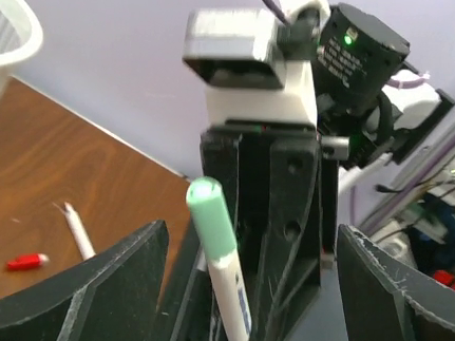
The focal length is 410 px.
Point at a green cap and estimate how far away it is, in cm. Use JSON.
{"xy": [206, 202], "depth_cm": 13.8}
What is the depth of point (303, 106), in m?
0.211
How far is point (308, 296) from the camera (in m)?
0.234
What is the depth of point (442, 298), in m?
0.082
